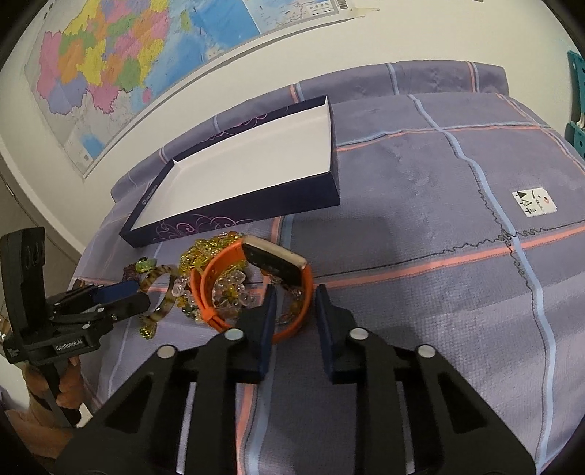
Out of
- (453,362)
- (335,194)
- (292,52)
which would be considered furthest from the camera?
(292,52)

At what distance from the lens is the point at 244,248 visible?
13.6cm

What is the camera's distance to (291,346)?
0.376 ft

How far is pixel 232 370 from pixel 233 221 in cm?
15.0

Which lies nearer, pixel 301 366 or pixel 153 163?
pixel 301 366

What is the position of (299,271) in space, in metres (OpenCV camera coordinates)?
(0.003, 0.020, 0.125)

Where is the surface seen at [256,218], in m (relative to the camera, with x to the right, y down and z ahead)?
(-0.033, -0.015, 0.190)

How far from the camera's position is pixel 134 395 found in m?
0.041

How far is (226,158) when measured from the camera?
1.015 feet

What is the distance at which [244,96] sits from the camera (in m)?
0.359

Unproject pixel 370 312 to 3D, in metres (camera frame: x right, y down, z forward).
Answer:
(0.040, 0.041, 0.109)

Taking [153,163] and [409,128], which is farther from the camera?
[153,163]

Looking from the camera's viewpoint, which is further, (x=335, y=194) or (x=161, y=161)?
(x=161, y=161)

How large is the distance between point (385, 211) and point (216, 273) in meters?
0.120

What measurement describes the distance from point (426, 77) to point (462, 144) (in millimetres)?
217

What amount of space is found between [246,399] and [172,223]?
0.182 m

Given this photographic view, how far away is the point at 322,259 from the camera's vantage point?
14.4 centimetres

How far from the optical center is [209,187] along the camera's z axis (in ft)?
0.895

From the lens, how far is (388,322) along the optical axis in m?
0.102

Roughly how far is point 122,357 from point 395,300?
9.77 inches

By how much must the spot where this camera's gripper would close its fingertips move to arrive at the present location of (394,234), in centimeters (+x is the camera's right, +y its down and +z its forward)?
(6.2, -3.7, 0.4)

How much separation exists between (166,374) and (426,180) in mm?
191

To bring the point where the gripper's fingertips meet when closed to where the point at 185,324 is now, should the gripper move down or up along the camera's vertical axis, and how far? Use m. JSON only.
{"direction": "down", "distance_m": 0.033}

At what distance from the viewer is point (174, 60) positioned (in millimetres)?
286

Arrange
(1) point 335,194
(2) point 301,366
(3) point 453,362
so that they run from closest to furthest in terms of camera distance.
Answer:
(3) point 453,362, (2) point 301,366, (1) point 335,194

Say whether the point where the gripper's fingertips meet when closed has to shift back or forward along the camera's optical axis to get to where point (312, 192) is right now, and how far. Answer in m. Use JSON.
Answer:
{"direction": "forward", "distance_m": 0.032}

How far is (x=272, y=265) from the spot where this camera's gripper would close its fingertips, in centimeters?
2.3
